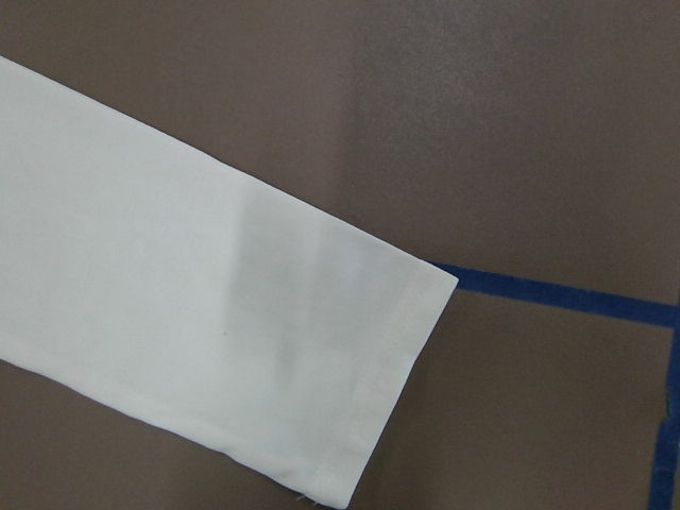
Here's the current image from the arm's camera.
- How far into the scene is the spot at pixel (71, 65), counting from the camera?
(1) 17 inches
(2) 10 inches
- 2
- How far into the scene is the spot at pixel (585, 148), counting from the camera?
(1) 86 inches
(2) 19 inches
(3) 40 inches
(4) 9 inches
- 4
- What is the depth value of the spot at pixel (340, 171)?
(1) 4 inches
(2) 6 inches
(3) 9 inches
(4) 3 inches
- 3
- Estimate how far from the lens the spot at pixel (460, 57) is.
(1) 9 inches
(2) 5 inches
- 1
